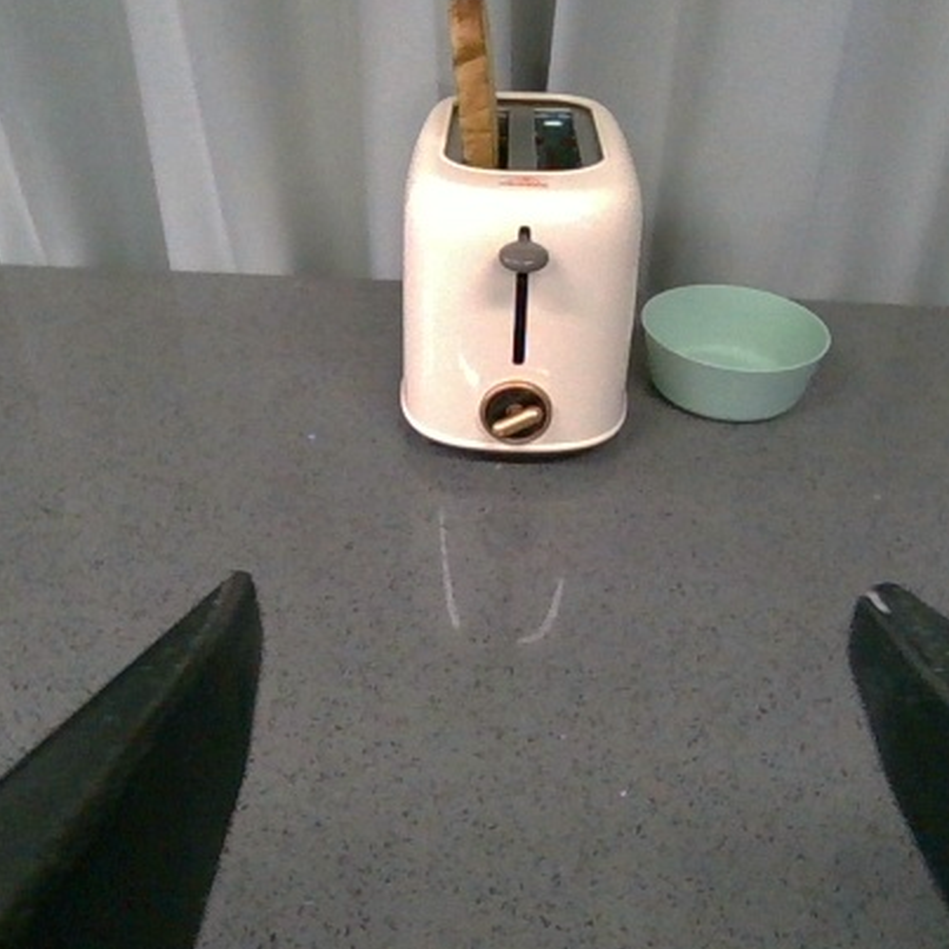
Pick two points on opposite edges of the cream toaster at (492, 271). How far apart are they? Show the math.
True span ≈ 12.7 cm
Edge pixels: (402, 268), (637, 278)
Span in the image = sqrt((637 - 402)^2 + (278 - 268)^2) = 235 px
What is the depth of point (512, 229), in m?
0.47
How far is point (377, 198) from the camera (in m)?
0.75
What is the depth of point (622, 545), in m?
0.50
